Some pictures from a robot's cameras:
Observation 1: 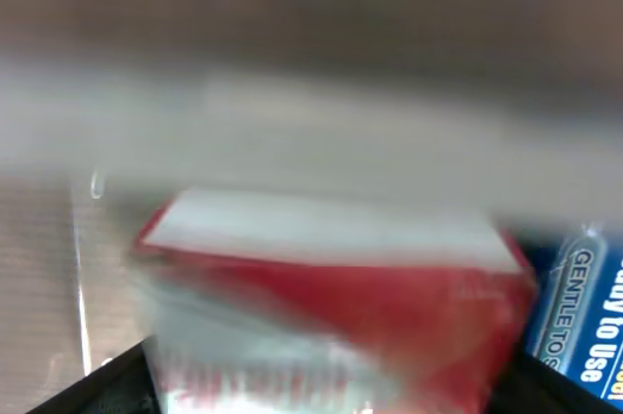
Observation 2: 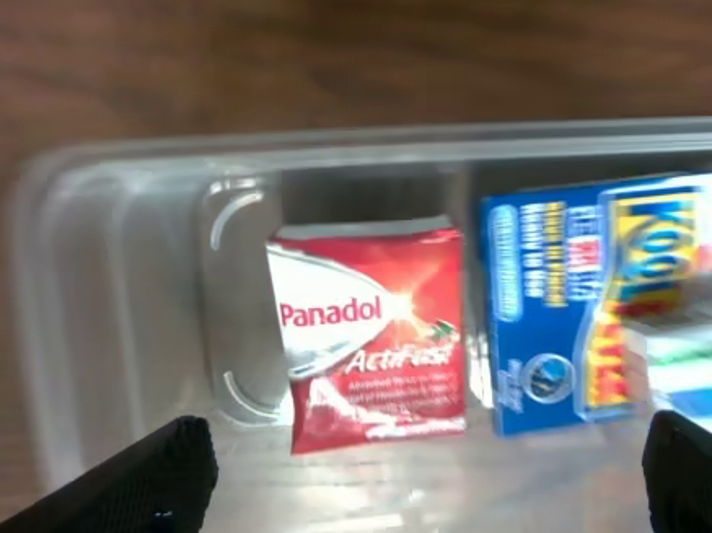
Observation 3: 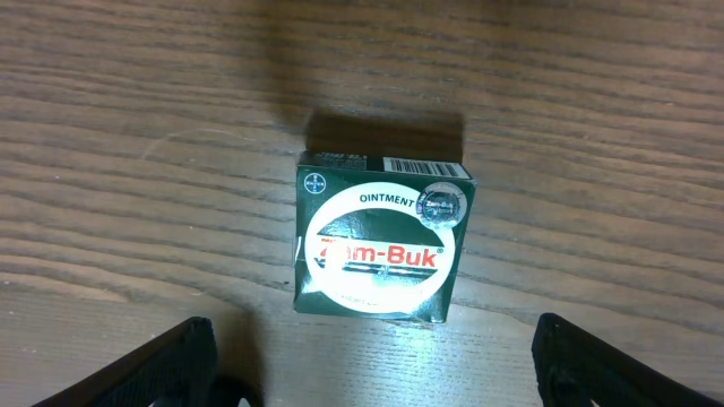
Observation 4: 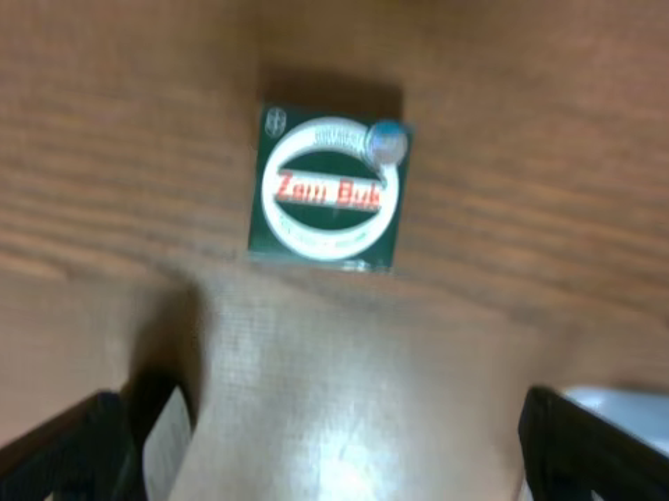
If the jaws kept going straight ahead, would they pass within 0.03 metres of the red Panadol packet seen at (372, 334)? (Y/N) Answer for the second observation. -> N.
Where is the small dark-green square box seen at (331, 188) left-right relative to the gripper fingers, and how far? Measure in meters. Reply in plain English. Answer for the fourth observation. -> Best guess: 0.008 metres right.
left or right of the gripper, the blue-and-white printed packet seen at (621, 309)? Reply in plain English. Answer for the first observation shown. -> The blue-and-white printed packet seen at (621, 309)? right.
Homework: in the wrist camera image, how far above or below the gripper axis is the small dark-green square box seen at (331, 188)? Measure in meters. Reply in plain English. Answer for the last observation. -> It's 0.013 metres up.
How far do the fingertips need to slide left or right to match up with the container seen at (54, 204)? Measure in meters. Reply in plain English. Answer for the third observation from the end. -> Approximately 0.147 metres left.
